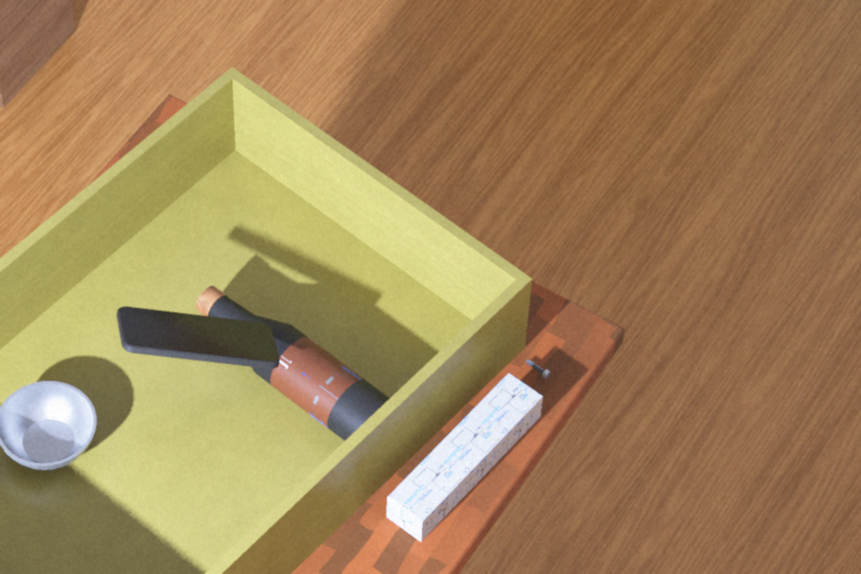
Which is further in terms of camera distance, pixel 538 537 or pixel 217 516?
pixel 538 537

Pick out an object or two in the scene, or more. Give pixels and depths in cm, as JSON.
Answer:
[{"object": "bowl", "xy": [47, 424], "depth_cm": 266.7}, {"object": "box", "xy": [464, 456], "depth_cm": 262.3}]

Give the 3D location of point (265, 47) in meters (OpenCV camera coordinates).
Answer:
(-0.248, -0.360, 4.082)

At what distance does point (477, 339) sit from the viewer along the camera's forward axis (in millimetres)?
2624

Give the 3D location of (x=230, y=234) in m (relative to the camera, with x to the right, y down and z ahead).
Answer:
(-0.206, -0.054, 2.813)

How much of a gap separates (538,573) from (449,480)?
3.250ft

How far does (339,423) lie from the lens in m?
2.633

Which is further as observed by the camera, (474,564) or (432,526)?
(474,564)

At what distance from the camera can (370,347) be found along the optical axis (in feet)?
8.979

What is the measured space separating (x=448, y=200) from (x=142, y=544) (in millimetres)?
1412

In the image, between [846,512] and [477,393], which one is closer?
[477,393]

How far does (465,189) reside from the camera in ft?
12.917

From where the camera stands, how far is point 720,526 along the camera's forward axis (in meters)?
3.622

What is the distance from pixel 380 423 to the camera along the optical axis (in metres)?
2.548

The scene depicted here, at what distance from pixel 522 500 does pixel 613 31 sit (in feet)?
2.765

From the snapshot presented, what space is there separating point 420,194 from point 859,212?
0.637 meters

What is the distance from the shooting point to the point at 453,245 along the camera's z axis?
8.821ft

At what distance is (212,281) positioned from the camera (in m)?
2.778
